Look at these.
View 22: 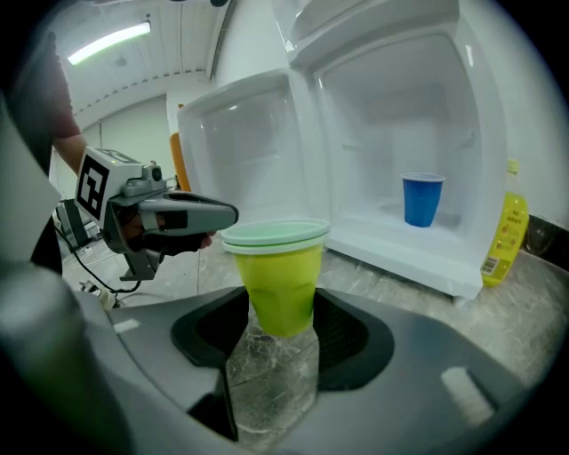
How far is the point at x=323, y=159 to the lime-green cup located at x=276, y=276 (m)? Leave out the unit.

0.240

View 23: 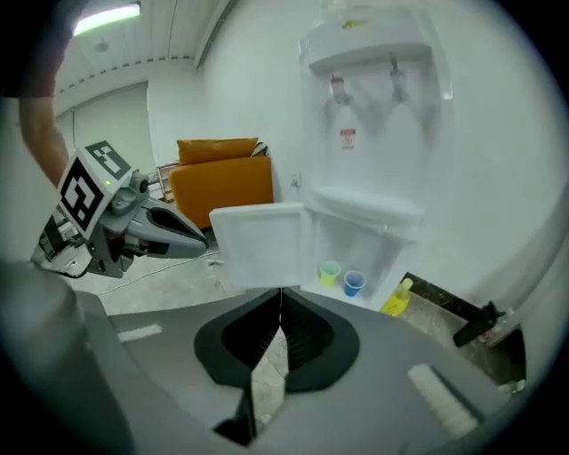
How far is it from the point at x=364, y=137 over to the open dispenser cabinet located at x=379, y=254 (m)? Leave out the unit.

0.419

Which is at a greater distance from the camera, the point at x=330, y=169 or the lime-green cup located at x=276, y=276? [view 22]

point at x=330, y=169

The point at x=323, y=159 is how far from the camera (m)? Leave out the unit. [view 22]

0.237

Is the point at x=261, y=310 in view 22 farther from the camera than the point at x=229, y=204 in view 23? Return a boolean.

False

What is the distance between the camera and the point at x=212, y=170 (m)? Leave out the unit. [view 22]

0.297

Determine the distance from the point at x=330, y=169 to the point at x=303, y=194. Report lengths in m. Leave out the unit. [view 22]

0.077

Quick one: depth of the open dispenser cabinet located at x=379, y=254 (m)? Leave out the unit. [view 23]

0.437

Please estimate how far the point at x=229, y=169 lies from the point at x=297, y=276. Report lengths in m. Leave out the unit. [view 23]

0.715

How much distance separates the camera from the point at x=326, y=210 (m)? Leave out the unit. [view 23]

0.308

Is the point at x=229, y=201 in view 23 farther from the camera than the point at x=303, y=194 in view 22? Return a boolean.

True

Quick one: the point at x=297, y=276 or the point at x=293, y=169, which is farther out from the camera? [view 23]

point at x=293, y=169

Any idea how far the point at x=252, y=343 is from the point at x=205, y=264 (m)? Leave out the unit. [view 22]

0.249

